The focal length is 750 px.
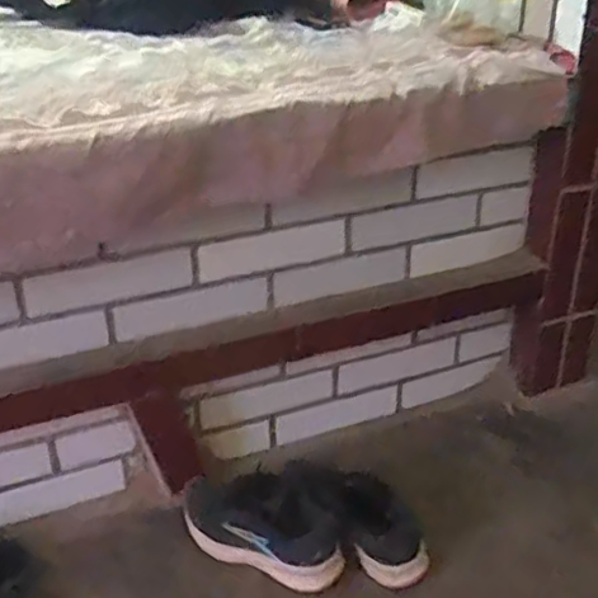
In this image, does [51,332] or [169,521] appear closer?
[51,332]

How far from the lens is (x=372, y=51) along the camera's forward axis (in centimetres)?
116.8

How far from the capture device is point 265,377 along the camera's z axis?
118.9 cm

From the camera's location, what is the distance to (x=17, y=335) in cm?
98.9

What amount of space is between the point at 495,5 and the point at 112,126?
25.39 inches

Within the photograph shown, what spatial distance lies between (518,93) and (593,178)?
9.32 inches

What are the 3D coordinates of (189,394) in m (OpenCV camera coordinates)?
(-0.166, 0.145, 1.134)

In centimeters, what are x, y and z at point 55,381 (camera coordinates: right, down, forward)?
(-34.3, 11.6, 103.8)

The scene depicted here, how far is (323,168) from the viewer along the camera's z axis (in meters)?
1.02

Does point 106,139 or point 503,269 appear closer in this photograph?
point 106,139

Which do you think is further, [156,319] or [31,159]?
[156,319]

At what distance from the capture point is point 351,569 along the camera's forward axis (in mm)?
1033

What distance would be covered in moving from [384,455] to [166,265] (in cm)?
52.0

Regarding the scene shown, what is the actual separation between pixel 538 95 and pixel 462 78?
0.13 meters

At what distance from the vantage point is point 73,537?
1.12 m

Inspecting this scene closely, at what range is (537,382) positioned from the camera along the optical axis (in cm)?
137.4

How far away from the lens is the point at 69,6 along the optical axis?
142.1 cm

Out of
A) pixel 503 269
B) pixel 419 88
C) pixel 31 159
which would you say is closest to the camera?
pixel 31 159

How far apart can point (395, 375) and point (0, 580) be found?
0.70m

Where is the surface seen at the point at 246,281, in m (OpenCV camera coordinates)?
(-0.076, -0.026, 1.094)

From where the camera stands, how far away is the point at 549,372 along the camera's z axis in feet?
4.53

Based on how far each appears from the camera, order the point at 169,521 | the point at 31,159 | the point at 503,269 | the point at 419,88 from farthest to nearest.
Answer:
the point at 503,269
the point at 169,521
the point at 419,88
the point at 31,159

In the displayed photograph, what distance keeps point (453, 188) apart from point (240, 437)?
525mm
